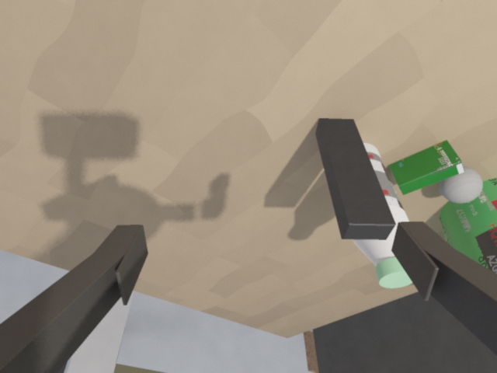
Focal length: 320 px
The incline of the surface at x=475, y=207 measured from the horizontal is 83°.
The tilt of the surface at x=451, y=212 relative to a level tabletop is 83°.
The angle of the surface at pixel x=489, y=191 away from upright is 7°.
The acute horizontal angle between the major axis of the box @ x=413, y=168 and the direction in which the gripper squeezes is 36°.
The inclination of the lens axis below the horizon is 43°.
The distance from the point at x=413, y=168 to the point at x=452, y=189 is 2 inches.
